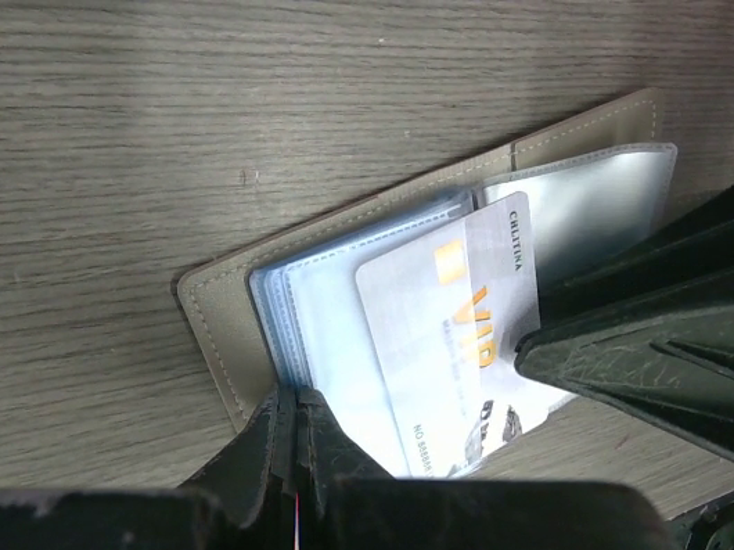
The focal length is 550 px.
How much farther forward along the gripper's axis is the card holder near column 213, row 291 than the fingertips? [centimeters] That'd be 1.4 centimeters.
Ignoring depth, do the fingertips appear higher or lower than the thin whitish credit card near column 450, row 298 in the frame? In the frame, the fingertips appear lower than the thin whitish credit card near column 450, row 298.
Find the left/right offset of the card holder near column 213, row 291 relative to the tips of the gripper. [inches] Approximately 0.8 inches left.
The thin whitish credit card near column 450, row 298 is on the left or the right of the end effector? Right!
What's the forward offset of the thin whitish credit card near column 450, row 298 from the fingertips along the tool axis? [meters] 0.027 meters from the fingertips.
